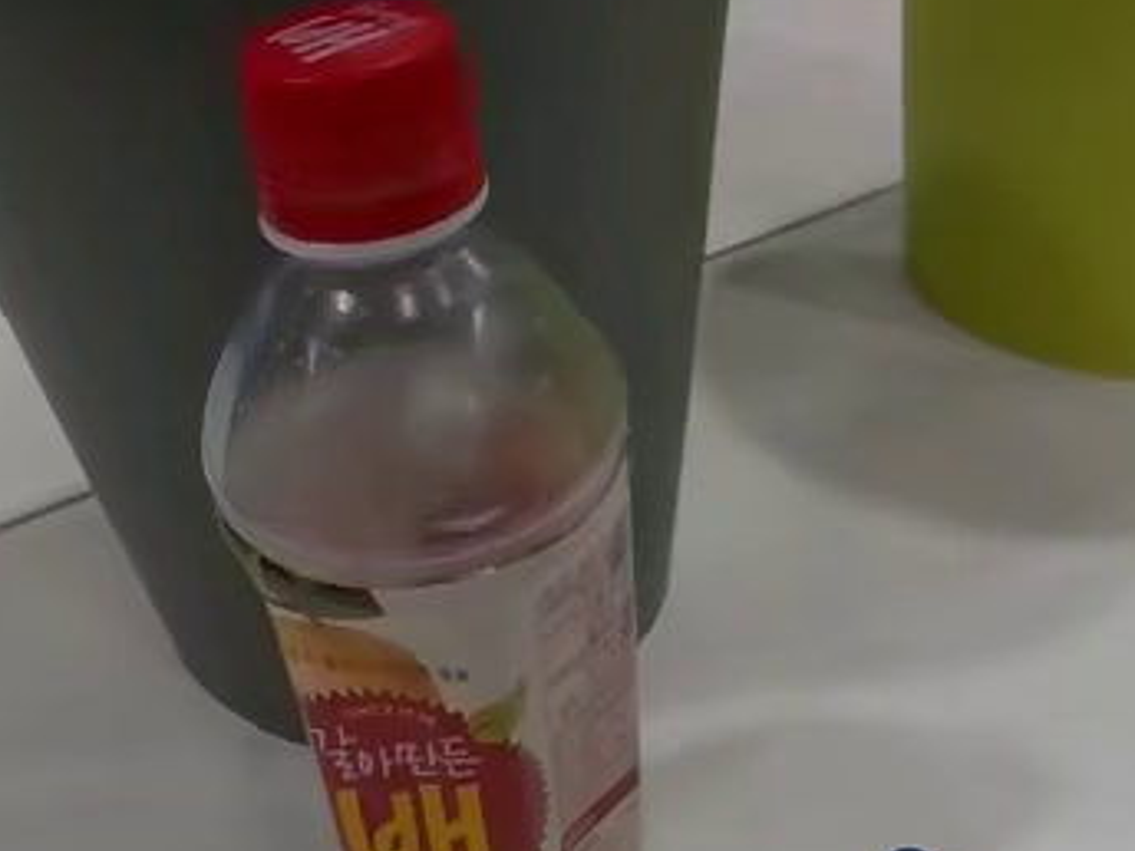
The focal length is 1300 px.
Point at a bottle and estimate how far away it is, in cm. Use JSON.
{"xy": [433, 595], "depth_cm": 18.8}
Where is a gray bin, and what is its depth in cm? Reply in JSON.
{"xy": [54, 130], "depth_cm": 22.8}
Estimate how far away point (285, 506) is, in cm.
18.8
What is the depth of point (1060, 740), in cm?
31.9
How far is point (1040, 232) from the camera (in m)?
0.409
